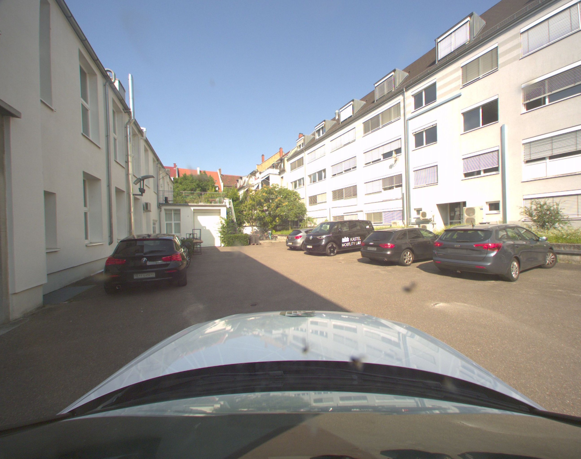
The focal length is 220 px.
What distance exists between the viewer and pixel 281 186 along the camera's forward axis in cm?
3117

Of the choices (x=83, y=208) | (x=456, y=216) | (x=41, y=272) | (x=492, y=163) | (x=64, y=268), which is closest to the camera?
(x=41, y=272)

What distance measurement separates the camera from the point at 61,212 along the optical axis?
5.86 metres

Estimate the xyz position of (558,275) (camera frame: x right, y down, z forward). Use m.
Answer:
(7.18, 1.27, 5.92)

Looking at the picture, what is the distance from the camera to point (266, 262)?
9.90 m

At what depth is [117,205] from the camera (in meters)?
10.7

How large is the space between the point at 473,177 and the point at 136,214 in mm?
21539

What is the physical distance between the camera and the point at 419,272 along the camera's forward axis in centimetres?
685

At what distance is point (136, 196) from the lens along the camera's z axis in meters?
11.6

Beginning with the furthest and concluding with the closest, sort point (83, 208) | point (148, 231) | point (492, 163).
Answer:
point (148, 231) > point (492, 163) > point (83, 208)

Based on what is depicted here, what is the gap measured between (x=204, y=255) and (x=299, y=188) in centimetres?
2292

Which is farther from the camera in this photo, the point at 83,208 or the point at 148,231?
the point at 148,231

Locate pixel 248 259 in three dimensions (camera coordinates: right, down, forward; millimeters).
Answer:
(-2308, 1539, 10802)

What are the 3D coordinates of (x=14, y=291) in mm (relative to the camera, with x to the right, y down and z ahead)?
(-4764, 1060, 3703)

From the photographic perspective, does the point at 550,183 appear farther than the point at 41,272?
Yes

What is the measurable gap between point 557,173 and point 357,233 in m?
10.5

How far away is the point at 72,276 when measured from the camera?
6369mm

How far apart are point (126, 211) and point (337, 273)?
10996 mm

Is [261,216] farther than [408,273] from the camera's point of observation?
Yes

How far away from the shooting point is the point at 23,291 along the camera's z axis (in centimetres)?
380

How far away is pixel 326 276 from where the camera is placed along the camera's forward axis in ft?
22.5

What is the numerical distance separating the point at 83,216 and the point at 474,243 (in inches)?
455

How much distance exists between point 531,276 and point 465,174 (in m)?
12.2
